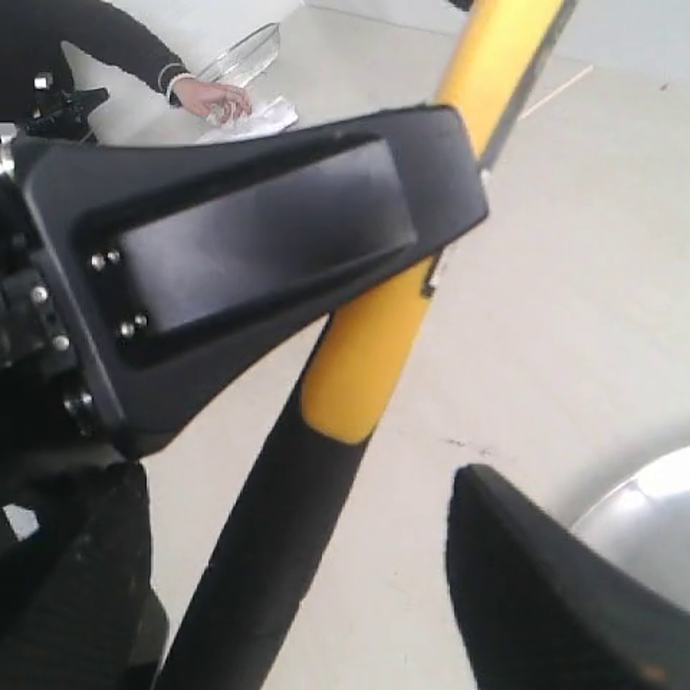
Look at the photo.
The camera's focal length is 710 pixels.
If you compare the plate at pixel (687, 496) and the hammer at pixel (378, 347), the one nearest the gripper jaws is the hammer.
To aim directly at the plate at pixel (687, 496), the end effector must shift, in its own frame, down.
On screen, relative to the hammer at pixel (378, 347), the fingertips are lower.
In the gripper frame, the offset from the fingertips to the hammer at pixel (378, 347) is 1.4 cm right, 2.3 cm up and 2.0 cm forward.
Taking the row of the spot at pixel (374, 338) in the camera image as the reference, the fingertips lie below it.
